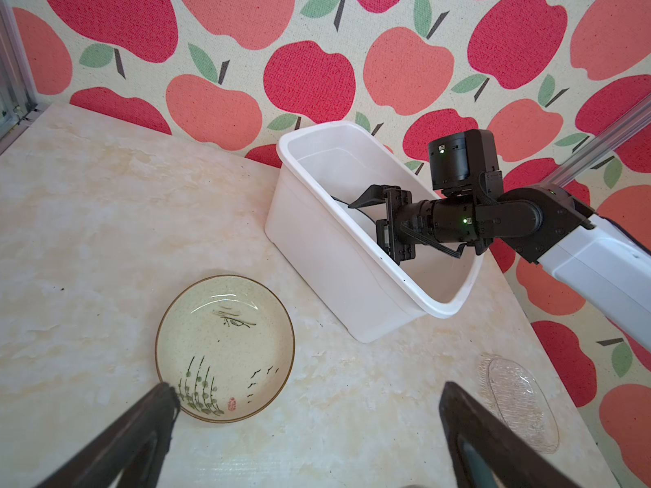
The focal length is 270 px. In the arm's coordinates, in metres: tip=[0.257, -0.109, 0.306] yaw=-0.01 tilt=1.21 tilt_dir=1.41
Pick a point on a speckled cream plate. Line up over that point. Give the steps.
Speckled cream plate: pixel (224, 349)
Spot straight below the gripper: (207, 463)
Offset right in the picture ≈ -0.002 m
Offset up in the picture ≈ 0.115 m
Picture right, in the arm's axes = (cos(yaw), sin(yaw)) = (cos(-0.01), sin(-0.01)) = (1.000, -0.010)
Picture up, in the arm's axes = (-sin(yaw), cos(yaw)) = (0.010, 1.000)
Move = offset right × picture right + offset up × picture up = -0.002 × (1.000, -0.010) + 0.115 × (0.010, 1.000) = (-0.001, 0.115) m
Goal = tip + move = (0.257, -0.109) + (-0.001, 0.115) = (0.256, 0.006) m
Length of the move = √((-0.001)² + 0.115²) = 0.115 m
Lined up to begin with (within 0.02 m)? 0.115 ≥ 0.02, so no
